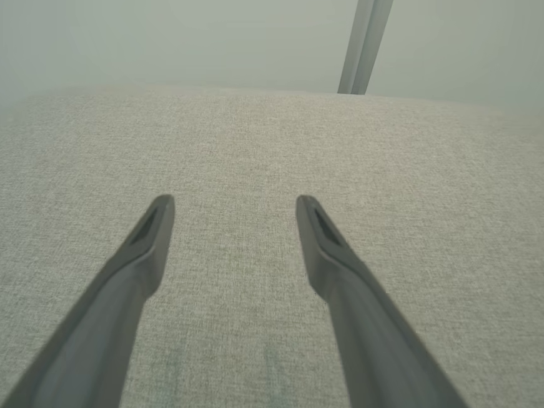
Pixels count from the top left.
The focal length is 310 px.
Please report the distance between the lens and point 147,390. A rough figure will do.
6 inches
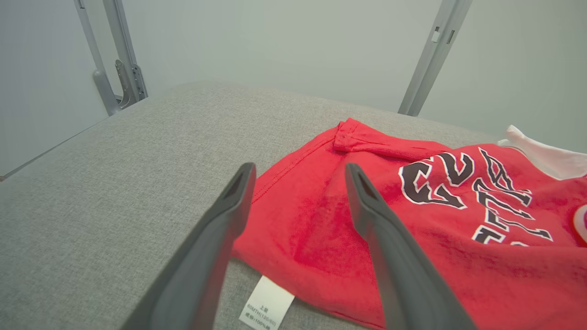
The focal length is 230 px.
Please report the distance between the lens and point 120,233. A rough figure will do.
7 inches
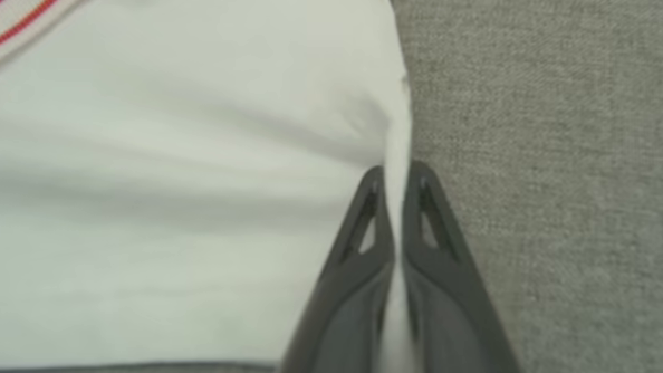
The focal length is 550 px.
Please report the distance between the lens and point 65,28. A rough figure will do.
5 inches
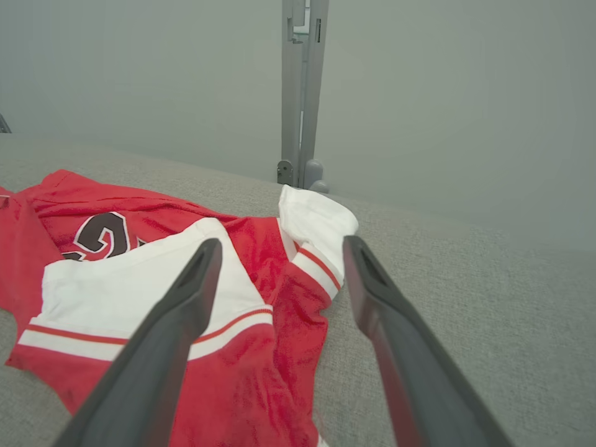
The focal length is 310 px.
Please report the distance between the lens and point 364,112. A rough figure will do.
23 inches
